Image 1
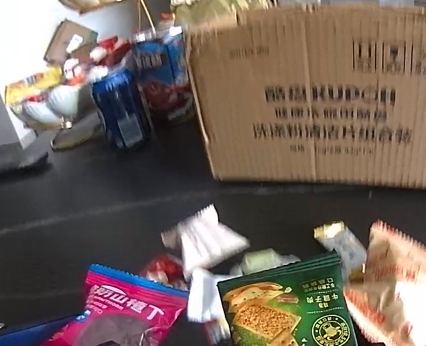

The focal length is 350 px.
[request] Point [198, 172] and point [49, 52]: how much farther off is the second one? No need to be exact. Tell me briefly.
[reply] Looks like 68 inches.
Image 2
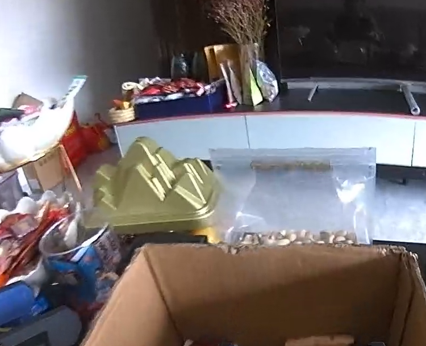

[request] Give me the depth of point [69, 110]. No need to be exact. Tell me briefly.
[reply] Around 20 inches.
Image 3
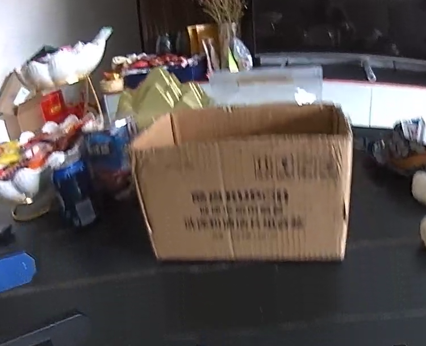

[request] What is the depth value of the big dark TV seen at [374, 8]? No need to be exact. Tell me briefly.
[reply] Around 57 inches.
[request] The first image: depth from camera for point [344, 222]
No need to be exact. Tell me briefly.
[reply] Close to 11 inches.
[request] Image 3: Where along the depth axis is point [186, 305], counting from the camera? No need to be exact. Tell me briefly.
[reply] Around 14 inches.
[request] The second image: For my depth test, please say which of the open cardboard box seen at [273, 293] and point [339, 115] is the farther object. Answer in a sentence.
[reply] I think point [339, 115].
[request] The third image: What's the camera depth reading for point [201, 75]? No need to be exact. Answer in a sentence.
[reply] The depth is 65 inches.
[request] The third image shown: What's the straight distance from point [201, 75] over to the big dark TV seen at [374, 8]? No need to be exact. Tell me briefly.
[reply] 35 inches or so.
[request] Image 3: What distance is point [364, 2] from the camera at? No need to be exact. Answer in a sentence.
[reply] Point [364, 2] sits about 57 inches away.
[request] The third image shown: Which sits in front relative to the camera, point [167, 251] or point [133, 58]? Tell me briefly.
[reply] Point [167, 251], I think.
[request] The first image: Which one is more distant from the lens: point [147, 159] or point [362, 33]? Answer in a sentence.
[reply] It would be point [147, 159].
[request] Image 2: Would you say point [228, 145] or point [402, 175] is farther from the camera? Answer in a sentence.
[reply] That would be point [228, 145].
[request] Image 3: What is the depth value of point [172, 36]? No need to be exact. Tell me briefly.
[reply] Looks like 74 inches.
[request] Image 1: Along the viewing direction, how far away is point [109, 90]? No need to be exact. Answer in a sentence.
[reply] That's 17 inches.
